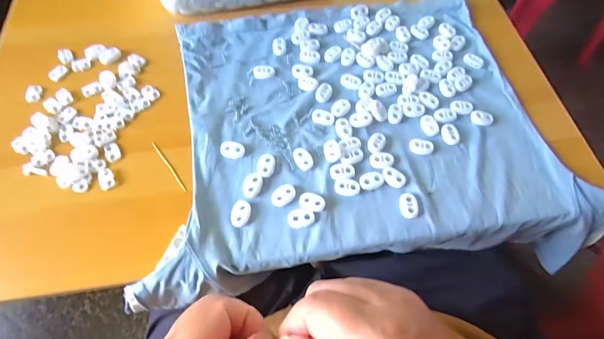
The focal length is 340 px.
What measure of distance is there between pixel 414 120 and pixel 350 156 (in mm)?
81

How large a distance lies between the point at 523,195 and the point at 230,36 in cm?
34.4

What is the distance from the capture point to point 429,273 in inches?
13.99

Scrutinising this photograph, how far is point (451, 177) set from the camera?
31.5 centimetres

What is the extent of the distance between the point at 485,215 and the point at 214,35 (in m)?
0.34

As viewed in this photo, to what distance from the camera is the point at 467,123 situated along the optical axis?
0.34m

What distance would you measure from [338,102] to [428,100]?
94 millimetres

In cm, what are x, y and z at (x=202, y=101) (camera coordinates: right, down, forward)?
(-10.2, -7.0, 34.5)

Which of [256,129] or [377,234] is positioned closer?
[377,234]

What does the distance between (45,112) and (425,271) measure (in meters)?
0.42

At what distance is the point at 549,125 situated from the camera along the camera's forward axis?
37.8 cm

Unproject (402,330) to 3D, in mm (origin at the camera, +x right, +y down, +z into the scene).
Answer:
(45, 73, 153)

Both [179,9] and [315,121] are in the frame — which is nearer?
[315,121]

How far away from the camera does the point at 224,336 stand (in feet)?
0.57

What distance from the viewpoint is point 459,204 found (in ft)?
0.99

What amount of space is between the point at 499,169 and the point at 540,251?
4.87 inches

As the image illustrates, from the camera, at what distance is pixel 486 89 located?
0.36 meters

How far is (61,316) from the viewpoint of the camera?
74.0cm

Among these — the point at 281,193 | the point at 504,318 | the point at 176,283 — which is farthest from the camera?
the point at 504,318

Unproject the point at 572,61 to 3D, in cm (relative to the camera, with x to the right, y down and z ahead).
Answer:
(97.7, -39.1, 122.1)

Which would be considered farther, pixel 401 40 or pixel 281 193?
pixel 401 40

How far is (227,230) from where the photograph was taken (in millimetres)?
285

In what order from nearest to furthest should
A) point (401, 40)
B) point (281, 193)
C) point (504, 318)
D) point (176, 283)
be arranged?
point (176, 283) < point (281, 193) < point (504, 318) < point (401, 40)
